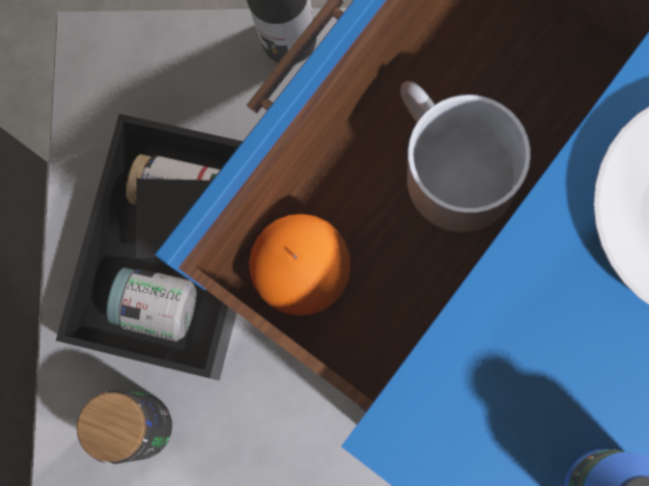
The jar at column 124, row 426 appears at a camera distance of 1.22 metres.
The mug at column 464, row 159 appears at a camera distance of 0.87 metres.
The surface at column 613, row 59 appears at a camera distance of 0.88 metres.
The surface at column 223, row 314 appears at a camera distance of 1.31 metres.
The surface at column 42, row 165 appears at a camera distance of 2.36 metres.
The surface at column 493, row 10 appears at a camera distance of 0.89 metres.
